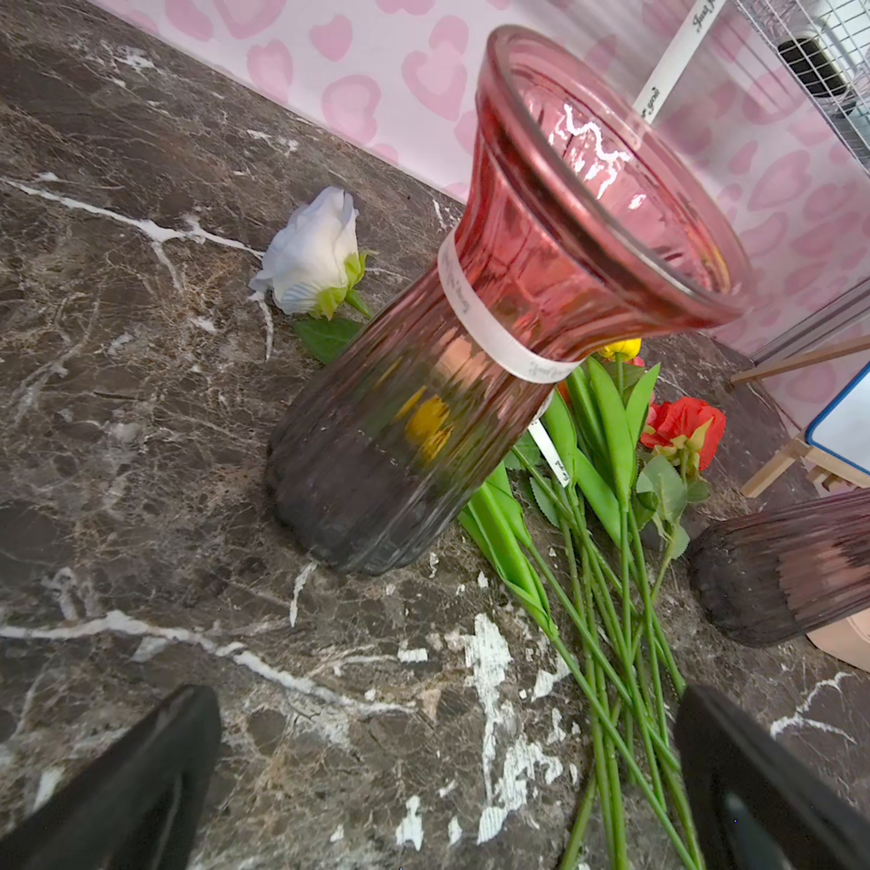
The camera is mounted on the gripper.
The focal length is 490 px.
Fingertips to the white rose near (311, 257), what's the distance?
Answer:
249 millimeters.
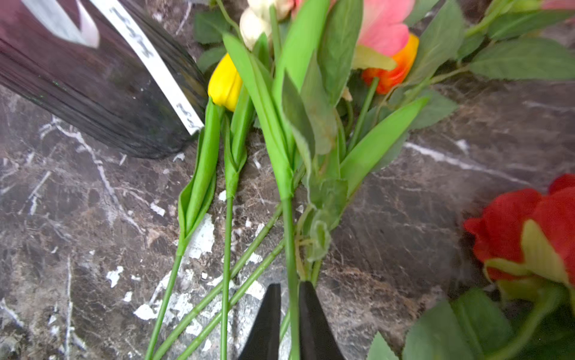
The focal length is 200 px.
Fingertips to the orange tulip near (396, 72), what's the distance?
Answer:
156 millimeters.
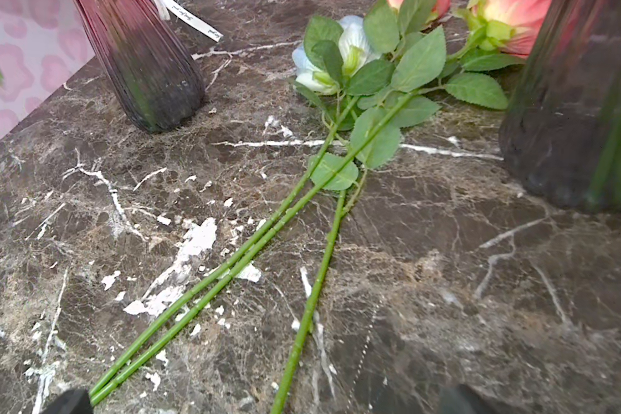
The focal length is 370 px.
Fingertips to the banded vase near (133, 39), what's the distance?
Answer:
380 millimeters.
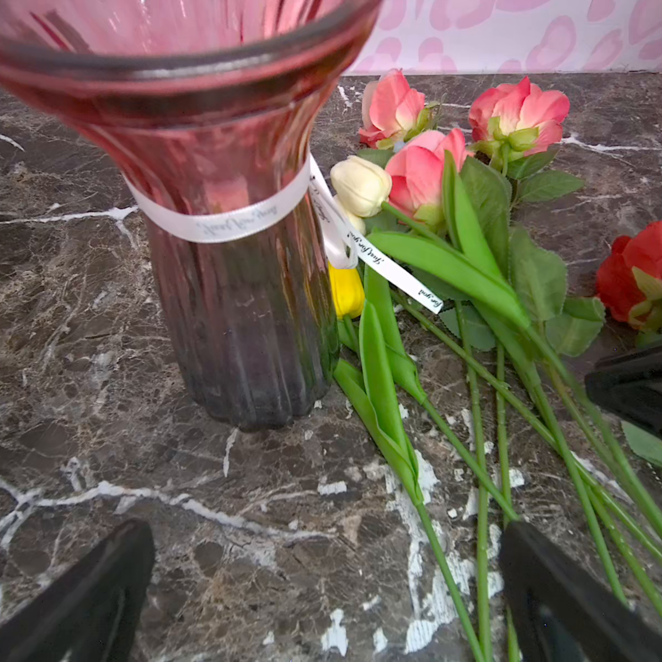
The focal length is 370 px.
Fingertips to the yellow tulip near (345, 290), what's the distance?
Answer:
184 millimeters.
